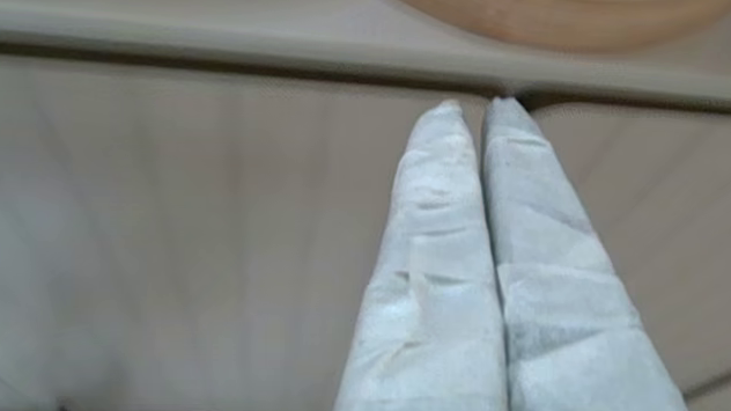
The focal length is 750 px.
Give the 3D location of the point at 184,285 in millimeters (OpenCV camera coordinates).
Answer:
(-120, 53, 515)

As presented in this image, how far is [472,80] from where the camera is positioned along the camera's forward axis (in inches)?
11.81

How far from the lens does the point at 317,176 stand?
14.65 inches

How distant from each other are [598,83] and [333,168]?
0.133 metres

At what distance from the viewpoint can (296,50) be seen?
29.9 cm

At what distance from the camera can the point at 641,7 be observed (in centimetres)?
26.0

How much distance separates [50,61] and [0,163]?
0.091 m

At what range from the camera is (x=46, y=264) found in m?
0.486

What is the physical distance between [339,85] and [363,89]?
0.010 meters

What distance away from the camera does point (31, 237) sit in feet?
1.485

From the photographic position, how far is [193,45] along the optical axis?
0.299 meters

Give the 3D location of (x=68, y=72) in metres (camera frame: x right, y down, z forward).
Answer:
(-0.121, -0.055, 0.309)

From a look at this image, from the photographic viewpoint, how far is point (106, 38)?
298mm

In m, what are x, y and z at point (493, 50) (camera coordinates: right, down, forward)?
(0.050, -0.060, 0.285)

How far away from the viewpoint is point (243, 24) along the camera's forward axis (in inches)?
11.78

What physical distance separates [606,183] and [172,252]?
258mm
